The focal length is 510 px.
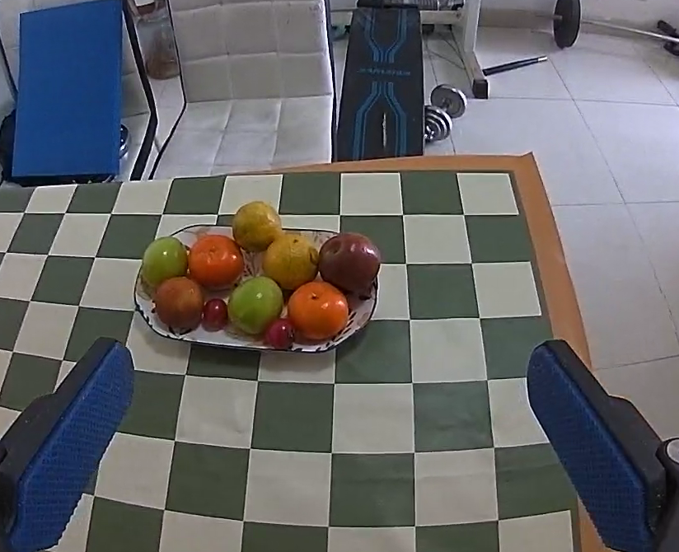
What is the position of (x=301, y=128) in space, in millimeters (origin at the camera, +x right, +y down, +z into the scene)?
(-93, -356, 1198)

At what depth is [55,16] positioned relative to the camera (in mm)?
988

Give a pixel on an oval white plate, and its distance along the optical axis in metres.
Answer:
[359,324], 0.534 metres

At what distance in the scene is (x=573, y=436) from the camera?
9.6 cm

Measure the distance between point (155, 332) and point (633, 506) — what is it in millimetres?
524

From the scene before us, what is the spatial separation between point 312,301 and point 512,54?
2.097 m

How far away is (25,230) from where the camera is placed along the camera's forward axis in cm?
65.1

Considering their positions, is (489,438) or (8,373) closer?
(489,438)

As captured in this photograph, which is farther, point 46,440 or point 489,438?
point 489,438

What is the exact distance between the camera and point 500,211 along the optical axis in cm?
64.6

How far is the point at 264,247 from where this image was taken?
1.865 ft

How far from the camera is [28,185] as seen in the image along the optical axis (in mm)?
1115

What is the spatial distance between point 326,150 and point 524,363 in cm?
76.6

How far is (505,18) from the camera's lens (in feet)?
7.343

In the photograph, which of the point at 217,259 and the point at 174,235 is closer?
the point at 217,259

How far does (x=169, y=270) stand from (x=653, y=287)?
57.40 inches

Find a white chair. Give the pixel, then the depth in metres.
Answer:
(246, 53), 1.178 metres

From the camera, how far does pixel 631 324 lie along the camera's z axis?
1.337 m

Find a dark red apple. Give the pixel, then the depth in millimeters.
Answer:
(348, 262), 527 millimeters

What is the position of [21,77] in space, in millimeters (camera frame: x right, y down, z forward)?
(-807, -471, 1024)

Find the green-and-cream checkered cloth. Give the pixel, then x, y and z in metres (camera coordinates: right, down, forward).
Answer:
(315, 481), at (-0.022, 0.202, 0.469)
